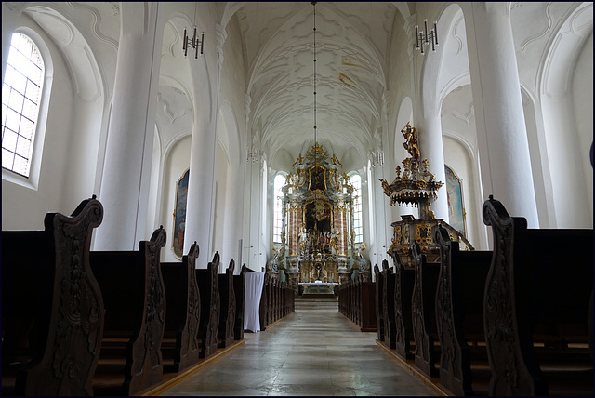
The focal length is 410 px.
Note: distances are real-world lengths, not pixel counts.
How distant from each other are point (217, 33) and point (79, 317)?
9241mm

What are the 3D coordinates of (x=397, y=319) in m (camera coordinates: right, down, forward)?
(0.98, 1.18, 4.01)

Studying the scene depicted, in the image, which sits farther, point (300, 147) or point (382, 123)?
point (300, 147)

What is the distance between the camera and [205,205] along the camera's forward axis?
357 inches

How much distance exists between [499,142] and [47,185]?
9.02m

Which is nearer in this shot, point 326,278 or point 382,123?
point 382,123

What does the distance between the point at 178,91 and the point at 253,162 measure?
3887 mm

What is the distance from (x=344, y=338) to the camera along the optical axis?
217 inches

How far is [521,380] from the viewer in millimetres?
1899

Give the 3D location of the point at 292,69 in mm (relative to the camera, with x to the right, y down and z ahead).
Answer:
(-189, -4797, 15086)

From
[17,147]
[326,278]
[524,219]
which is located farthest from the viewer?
[326,278]

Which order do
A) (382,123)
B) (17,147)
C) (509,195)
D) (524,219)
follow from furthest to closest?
(382,123) → (17,147) → (509,195) → (524,219)

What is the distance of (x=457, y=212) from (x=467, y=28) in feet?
31.0

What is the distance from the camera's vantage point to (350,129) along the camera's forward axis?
19750mm

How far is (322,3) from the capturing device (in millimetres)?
12156

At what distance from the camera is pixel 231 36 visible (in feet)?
38.4

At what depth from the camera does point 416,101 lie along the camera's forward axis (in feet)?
31.0

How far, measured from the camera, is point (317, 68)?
15359 mm

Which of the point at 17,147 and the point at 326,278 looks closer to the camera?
the point at 17,147

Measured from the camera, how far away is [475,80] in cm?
608

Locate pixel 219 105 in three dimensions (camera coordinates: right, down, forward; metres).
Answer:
(-1.97, -2.37, 10.33)

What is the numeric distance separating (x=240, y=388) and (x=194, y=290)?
44.4 inches

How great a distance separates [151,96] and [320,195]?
15.7 metres
